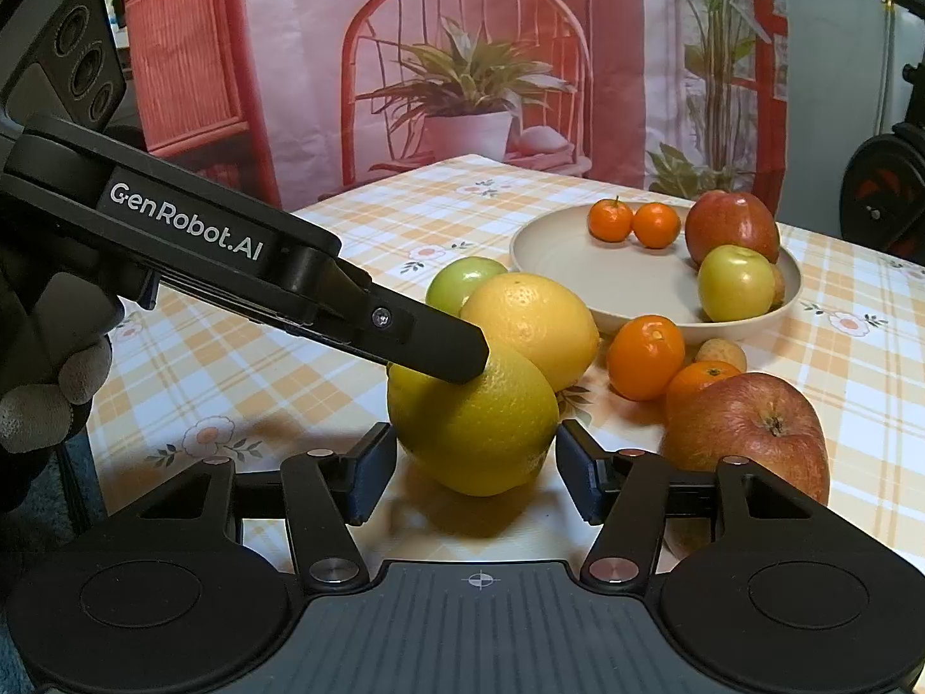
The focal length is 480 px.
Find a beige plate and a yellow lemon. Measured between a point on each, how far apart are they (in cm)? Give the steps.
Beige plate: pixel (625, 280), depth ≈ 30.5 cm
Yellow lemon: pixel (530, 312), depth ≈ 19.5 cm
Gap in the image plane ≈ 8.1 cm
Depth gap = 30.5 - 19.5 = 11.0 cm
Straight-line distance = √(gap in the image plane² + depth gap²) = √(8.1² + 11.0²) = 13.7 cm
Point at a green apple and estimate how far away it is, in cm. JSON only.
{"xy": [736, 278], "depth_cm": 22.5}
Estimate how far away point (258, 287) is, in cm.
8.6
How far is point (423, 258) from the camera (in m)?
0.37
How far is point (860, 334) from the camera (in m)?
0.23
